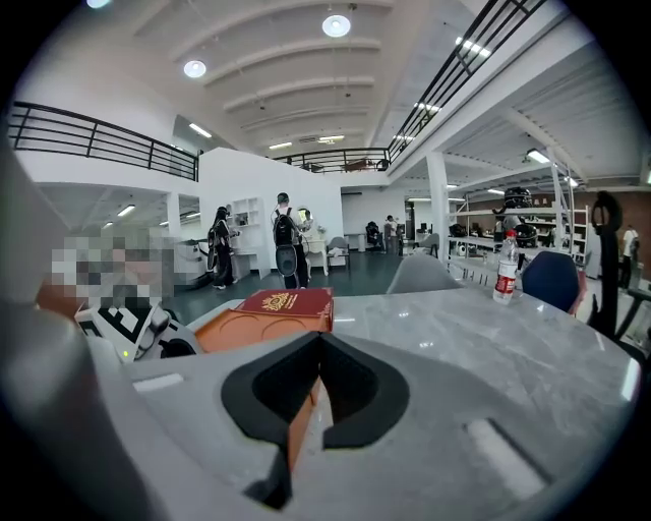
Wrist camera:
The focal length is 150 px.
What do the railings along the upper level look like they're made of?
They seem to be made of dark-painted metal.
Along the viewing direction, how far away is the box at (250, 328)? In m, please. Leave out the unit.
0.28
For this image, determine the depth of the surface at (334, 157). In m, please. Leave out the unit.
4.67
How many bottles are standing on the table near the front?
There is one bottle standing on it.
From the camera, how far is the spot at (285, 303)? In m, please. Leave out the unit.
0.43
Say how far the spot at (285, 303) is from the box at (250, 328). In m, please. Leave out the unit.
0.15
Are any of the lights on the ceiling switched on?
Yes, several of the ceiling lights are glowing.
